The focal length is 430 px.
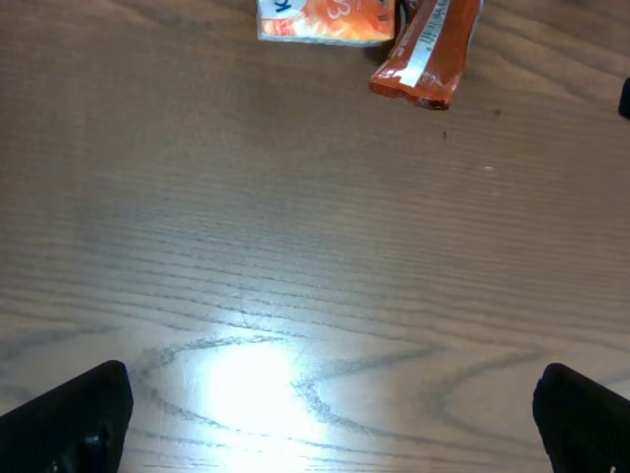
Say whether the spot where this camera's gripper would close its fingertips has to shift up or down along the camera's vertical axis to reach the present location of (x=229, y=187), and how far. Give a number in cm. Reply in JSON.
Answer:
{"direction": "up", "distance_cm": 6.4}

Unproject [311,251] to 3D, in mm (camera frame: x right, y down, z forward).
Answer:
(-2, 10, 275)

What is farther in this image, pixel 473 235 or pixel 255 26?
pixel 473 235

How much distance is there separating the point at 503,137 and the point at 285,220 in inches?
5.97

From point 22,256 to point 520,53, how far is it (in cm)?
32.9

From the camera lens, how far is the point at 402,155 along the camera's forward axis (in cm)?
26.9

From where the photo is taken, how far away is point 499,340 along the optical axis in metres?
0.301

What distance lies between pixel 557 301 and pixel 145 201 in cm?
28.8

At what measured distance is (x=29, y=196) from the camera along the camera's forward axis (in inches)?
9.88

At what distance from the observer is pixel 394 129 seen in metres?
0.265

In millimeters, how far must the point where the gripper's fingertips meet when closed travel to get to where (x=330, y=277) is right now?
185

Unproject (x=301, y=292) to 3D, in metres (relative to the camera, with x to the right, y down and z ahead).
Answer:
(-0.009, 0.036, 0.279)

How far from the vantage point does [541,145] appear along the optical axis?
27.7 cm

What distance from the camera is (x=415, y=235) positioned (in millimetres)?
280

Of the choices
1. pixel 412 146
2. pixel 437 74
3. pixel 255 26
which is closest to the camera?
pixel 437 74

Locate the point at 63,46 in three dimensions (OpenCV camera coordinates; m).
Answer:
(-0.138, -0.105, 0.238)

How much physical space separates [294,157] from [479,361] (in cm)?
19.5

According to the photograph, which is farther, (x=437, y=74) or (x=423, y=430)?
(x=423, y=430)

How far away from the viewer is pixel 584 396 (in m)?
0.076

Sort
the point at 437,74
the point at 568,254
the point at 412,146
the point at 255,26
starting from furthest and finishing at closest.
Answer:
the point at 568,254 → the point at 412,146 → the point at 255,26 → the point at 437,74

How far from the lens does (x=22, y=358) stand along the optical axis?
26.8 centimetres

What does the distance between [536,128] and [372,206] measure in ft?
0.397

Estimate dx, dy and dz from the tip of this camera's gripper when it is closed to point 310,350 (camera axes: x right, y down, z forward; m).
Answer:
(-0.005, 0.043, 0.192)

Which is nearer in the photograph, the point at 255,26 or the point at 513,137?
the point at 255,26

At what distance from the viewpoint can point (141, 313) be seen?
10.66 inches

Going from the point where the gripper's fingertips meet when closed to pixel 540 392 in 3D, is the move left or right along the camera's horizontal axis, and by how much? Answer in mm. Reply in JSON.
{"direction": "right", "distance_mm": 48}

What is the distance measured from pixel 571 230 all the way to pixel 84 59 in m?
0.326
